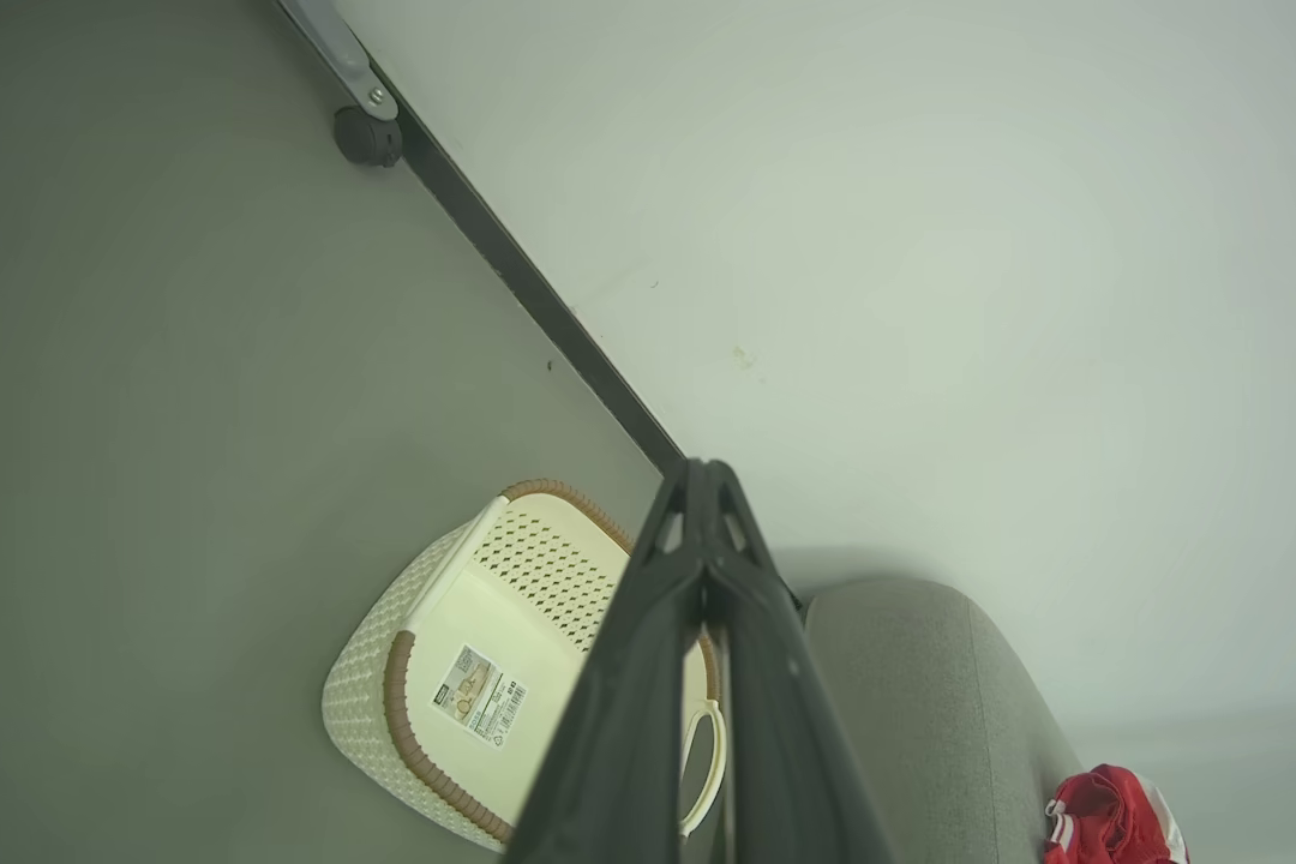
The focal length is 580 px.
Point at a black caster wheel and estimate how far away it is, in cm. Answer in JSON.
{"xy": [365, 136], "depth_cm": 57.9}
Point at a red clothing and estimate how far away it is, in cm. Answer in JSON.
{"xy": [1111, 820], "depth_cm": 56.8}
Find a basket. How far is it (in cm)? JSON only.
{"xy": [456, 670], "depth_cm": 51.7}
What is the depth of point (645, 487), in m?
0.811
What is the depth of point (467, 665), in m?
0.526
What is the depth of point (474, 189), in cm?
66.3
